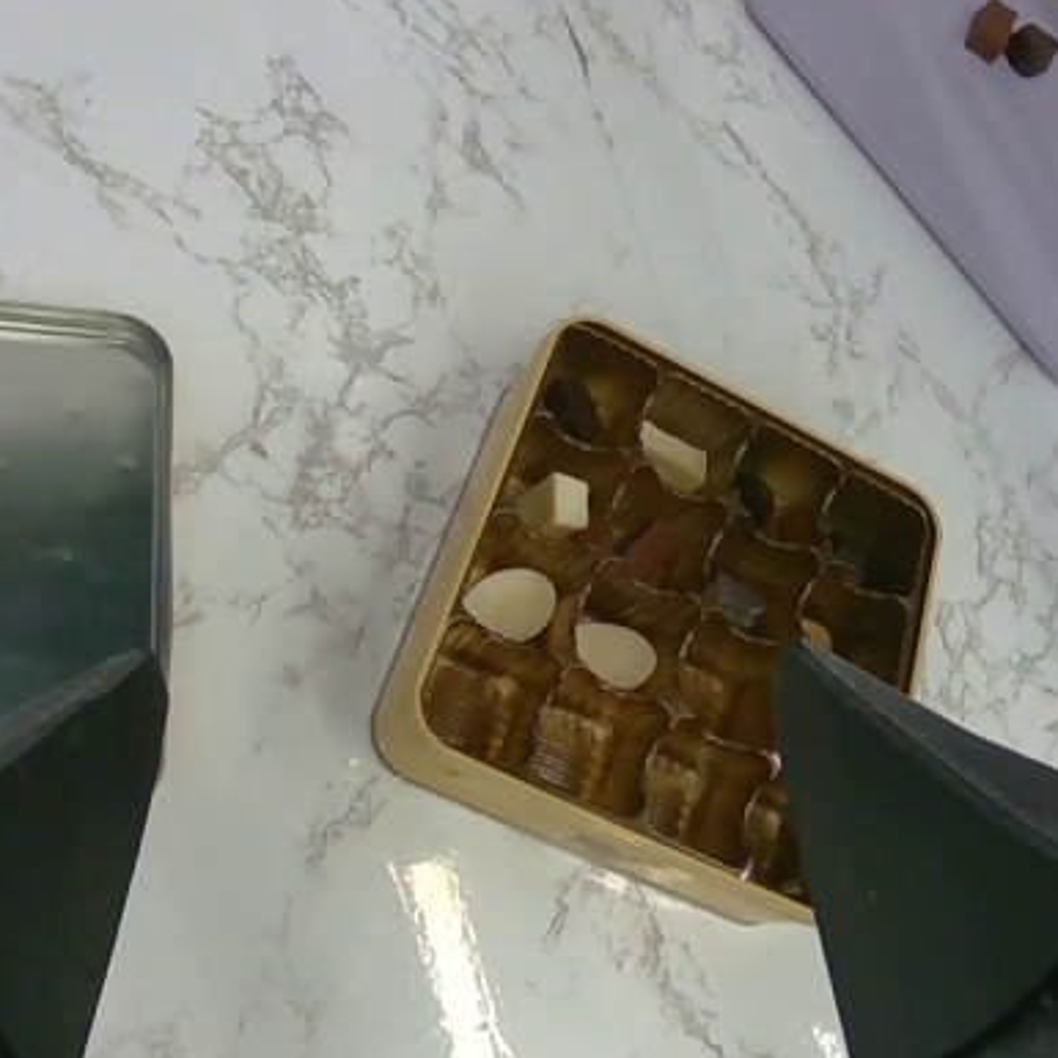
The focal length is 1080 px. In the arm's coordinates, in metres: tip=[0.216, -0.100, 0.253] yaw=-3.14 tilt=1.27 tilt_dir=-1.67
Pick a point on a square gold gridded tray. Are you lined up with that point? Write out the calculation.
Square gold gridded tray: pixel (658, 779)
Spot straight below the gripper: (249, 847)
Error right in the picture ≈ 0.144 m
Error up in the picture ≈ 0.027 m
Picture right, in the arm's axes = (cos(yaw), sin(yaw)) = (cos(-3.14), sin(-3.14)) = (-1.000, -0.002)
Picture up, in the arm's axes = (-sin(yaw), cos(yaw)) = (0.002, -1.000)
Move = error right × picture right + error up × picture up = 0.144 × (-1.000, -0.002) + 0.027 × (0.002, -1.000) = (-0.144, -0.027) m
Goal = tip + move = (0.216, -0.100) + (-0.144, -0.027) = (0.072, -0.127) m
Distance to move = √((-0.144)² + (-0.027)²) = 0.147 m
Lined up (within 0.02 m)? 0.147 ≥ 0.02, so no
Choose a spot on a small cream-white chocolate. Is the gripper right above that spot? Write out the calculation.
Small cream-white chocolate: pixel (682, 463)
Spot straight below the gripper: (249, 847)
Error right in the picture ≈ 0.159 m
Error up in the picture ≈ 0.154 m
Picture right, in the arm's axes = (cos(yaw), sin(yaw)) = (cos(-3.14), sin(-3.14)) = (-1.000, -0.002)
Picture up, in the arm's axes = (-sin(yaw), cos(yaw)) = (0.002, -1.000)
Move = error right × picture right + error up × picture up = 0.159 × (-1.000, -0.002) + 0.154 × (0.002, -1.000) = (-0.159, -0.154) m
Goal = tip + move = (0.216, -0.100) + (-0.159, -0.154) = (0.057, -0.254) m
Distance to move = √((-0.159)² + (-0.154)²) = 0.221 m
Lined up (within 0.02 m)? 0.221 ≥ 0.02, so no
